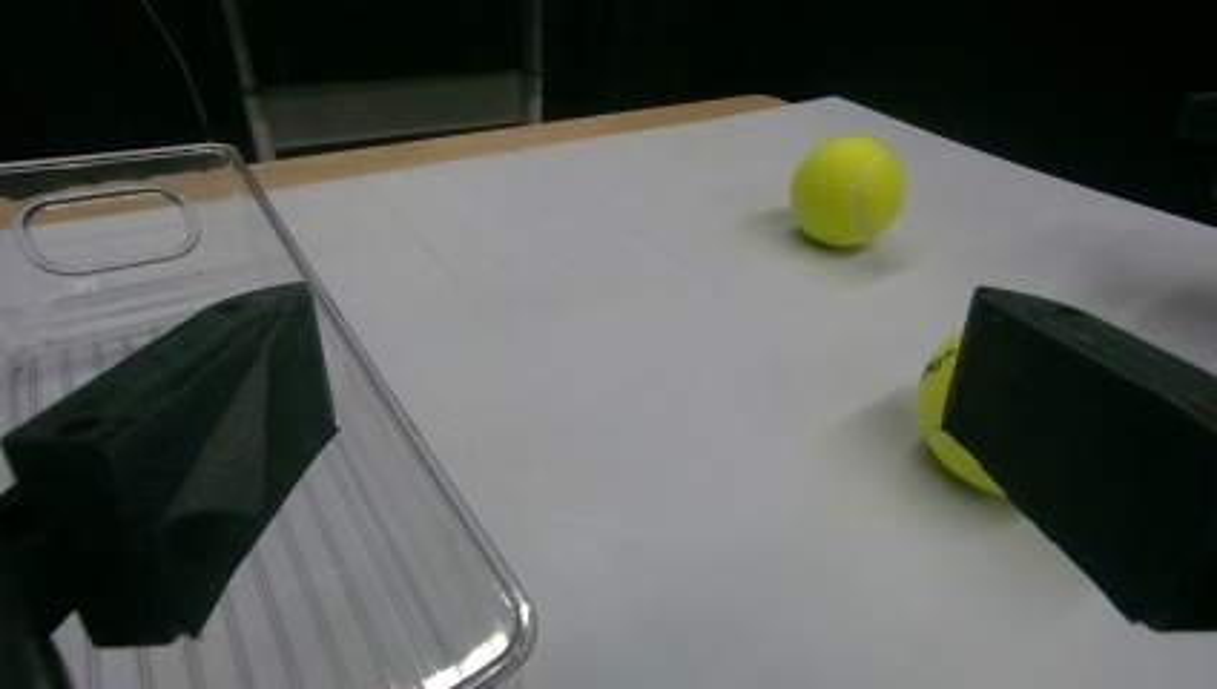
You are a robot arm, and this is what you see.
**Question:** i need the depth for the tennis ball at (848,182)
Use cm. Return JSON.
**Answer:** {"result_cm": 35.5}

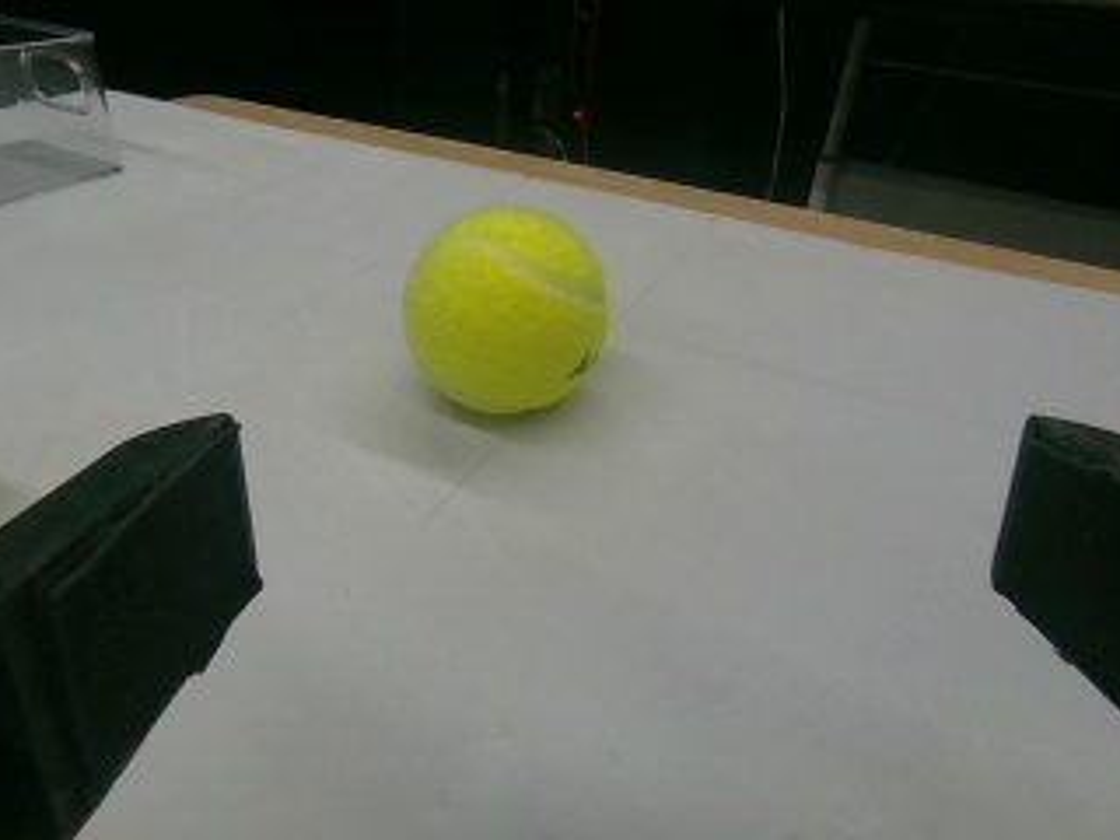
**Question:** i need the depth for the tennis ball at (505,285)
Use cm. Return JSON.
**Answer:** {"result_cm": 21.8}

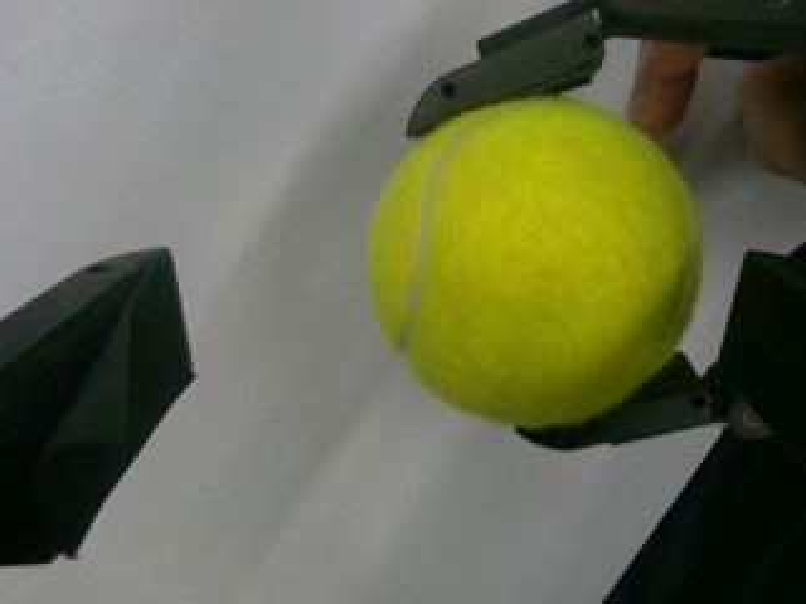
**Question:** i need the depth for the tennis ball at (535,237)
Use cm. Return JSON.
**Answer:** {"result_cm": 8.8}

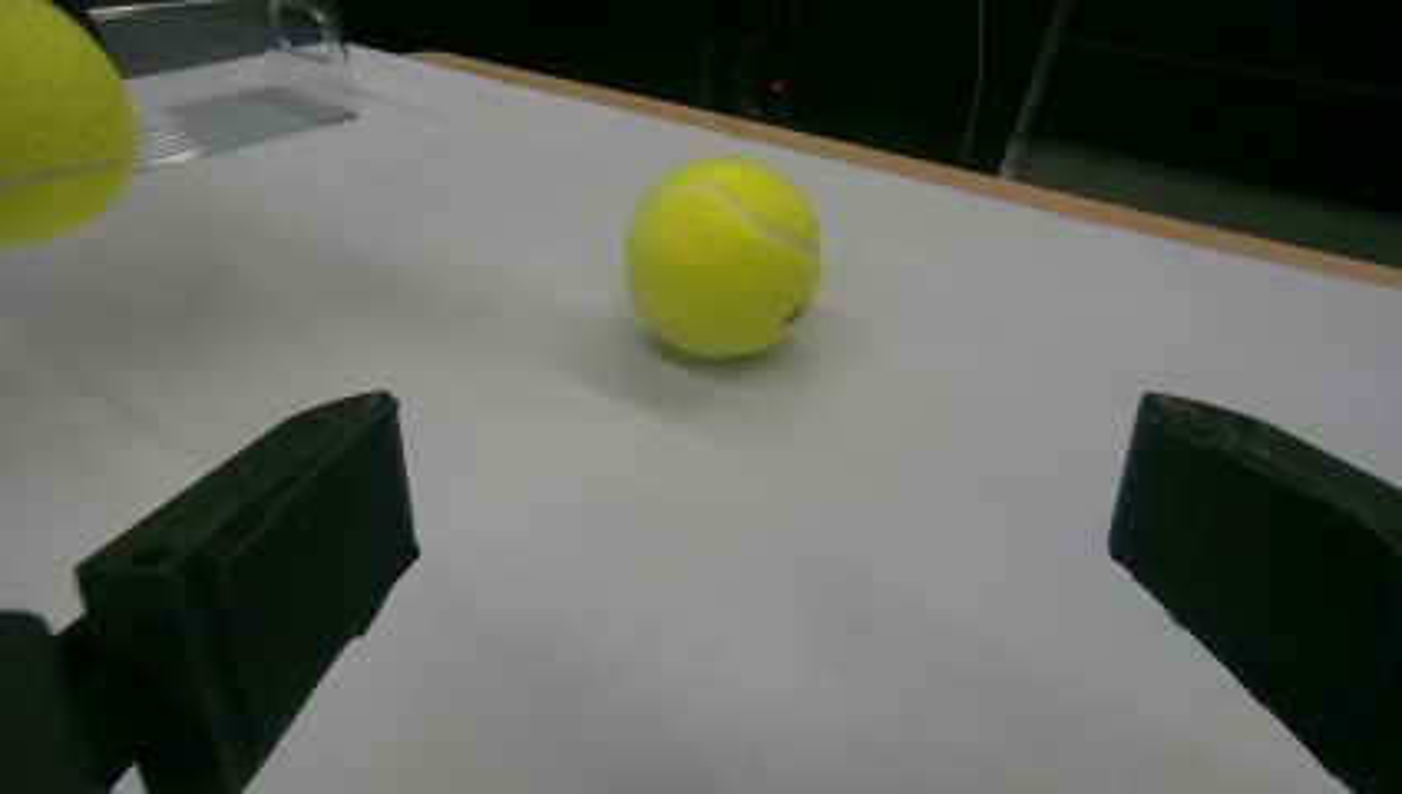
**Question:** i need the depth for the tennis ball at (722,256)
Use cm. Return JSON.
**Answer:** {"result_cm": 21.4}

